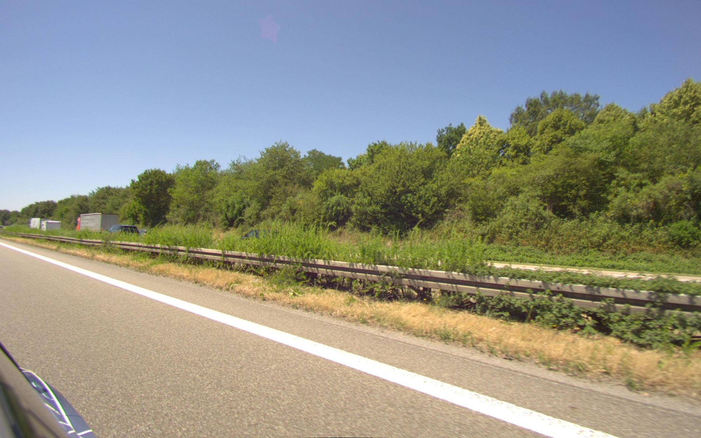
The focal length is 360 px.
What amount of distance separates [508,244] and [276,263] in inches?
864

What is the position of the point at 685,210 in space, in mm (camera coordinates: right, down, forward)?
(19209, -378, 20523)

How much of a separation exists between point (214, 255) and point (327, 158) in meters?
50.9

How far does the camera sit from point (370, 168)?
3616cm

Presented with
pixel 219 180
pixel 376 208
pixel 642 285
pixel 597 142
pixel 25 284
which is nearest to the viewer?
pixel 642 285

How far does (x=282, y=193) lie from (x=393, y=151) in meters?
18.0

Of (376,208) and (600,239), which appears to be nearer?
(600,239)

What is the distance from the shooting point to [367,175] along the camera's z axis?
36335 mm

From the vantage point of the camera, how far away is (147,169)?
237 feet

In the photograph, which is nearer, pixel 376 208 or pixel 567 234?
pixel 567 234

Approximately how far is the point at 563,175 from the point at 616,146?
398 cm

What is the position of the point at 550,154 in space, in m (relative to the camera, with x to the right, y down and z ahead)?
(16.87, -5.03, 29.85)

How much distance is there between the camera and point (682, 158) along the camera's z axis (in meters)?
22.4

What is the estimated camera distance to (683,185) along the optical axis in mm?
21139

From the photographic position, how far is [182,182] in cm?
6372

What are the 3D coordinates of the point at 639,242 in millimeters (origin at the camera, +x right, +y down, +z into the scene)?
(17322, 1408, 21404)

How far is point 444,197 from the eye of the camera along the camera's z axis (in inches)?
1252

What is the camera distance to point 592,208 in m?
25.0

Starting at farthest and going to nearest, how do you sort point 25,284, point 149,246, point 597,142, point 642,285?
point 597,142, point 149,246, point 25,284, point 642,285

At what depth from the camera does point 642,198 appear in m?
22.3

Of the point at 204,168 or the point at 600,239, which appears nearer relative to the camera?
the point at 600,239

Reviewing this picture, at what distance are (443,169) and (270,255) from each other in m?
28.6

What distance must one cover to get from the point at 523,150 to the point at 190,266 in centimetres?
3535
